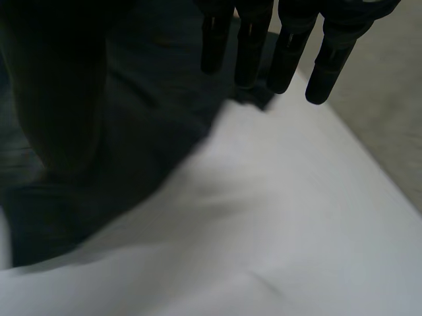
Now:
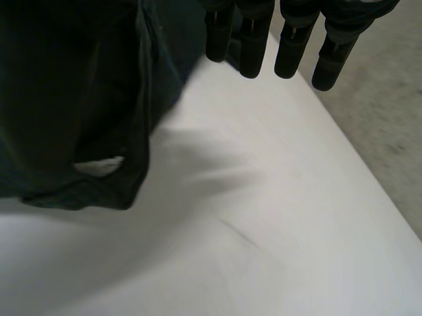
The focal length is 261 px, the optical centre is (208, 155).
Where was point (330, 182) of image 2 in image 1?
[362, 220]
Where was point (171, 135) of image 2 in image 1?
[198, 183]
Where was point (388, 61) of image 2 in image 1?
out of view
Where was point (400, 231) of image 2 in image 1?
out of view
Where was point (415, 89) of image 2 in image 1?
out of view
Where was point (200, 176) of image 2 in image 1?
[225, 223]
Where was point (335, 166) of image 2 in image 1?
[369, 201]
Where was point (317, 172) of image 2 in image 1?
[348, 210]
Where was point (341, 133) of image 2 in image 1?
[375, 164]
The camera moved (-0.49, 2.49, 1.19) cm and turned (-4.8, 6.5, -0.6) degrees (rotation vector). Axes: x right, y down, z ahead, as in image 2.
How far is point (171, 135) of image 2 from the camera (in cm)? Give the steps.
Same point in image 1: (198, 183)
Lens distortion: small
Corrected for the turn = (198, 183) rotated by (4.8, -6.5, 0.6) degrees = (168, 161)
Disparity in y = 161 − 135 = 26 px
Pixels from centre = 161 − 155 = 6 px
Depth = (focal length × move down − pixels from centre × move ahead) / disparity = (261 × 2.49 − 6 × 1.19) / 26 = (649.89 − 7.14) / 26 = 642.75 / 26 = 24.7 cm
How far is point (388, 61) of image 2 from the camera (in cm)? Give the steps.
Same point in image 1: out of view, so can't triangulate
Depth ≈ 56.0 cm
